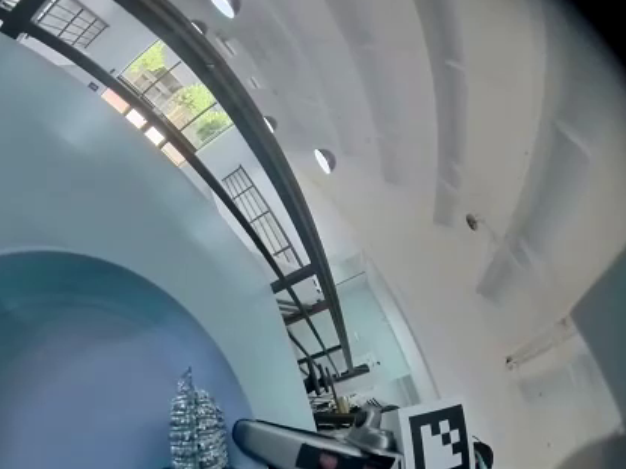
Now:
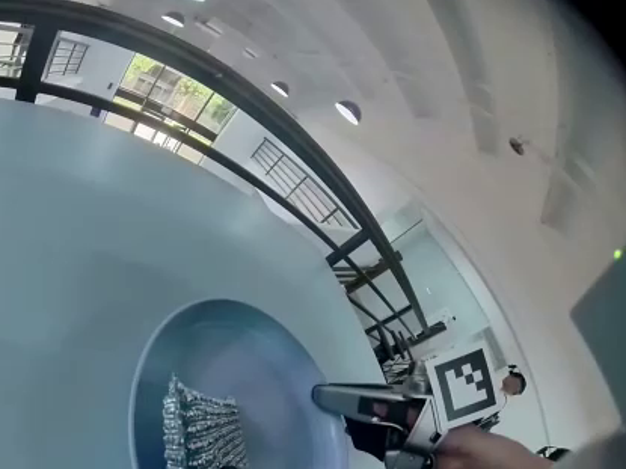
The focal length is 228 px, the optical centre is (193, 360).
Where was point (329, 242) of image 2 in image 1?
[277, 270]
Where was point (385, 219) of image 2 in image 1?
[332, 263]
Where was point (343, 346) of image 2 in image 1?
[275, 375]
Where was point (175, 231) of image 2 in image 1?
[93, 193]
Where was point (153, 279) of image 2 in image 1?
[25, 236]
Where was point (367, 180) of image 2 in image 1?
[323, 226]
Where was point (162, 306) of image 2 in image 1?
hidden
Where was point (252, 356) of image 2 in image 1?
[151, 374]
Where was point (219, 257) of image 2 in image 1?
[144, 239]
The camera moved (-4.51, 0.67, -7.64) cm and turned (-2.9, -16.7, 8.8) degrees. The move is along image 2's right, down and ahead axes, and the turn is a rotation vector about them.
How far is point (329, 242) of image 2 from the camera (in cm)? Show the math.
In image 1: (277, 270)
Lens distortion: too large to triangulate
Depth ≈ 93.9 cm
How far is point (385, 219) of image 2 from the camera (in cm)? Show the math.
In image 1: (332, 263)
Lens distortion: too large to triangulate
Depth ≈ 361.5 cm
